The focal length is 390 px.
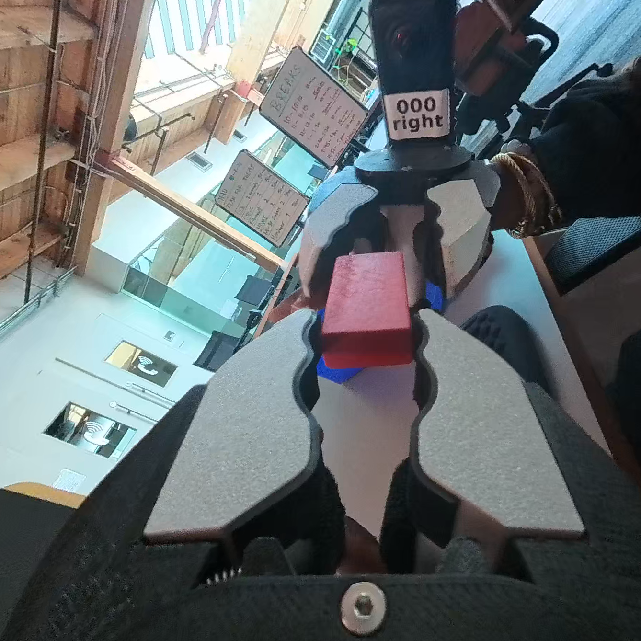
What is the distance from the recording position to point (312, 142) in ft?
4.93

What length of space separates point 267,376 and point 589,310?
0.74 metres

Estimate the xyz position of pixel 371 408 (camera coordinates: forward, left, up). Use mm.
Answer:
(513, -73, -122)

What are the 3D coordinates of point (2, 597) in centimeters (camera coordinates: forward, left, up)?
(52.0, 39.1, -35.0)

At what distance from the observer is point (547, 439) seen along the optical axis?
0.233 ft

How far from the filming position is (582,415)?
0.22 metres

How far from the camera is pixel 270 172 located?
1.62 metres

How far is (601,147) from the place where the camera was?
284 mm

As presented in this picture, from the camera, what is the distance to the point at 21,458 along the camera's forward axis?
14.035 feet

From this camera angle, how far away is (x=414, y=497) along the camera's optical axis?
0.07m

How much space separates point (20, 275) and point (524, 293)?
6383 millimetres

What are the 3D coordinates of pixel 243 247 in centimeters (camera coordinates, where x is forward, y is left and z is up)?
(515.2, 91.6, 90.7)

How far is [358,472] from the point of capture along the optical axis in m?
0.45

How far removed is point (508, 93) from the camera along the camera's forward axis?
5.903 ft
